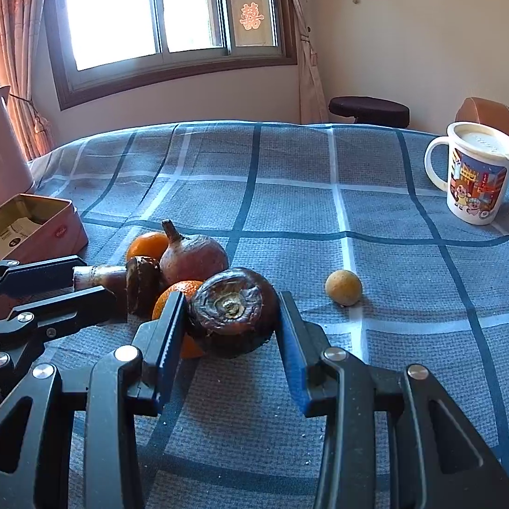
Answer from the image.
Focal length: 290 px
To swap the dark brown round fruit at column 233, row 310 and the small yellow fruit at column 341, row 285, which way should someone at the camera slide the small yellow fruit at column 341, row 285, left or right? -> left
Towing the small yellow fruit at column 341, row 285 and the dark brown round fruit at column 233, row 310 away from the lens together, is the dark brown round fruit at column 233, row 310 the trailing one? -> yes
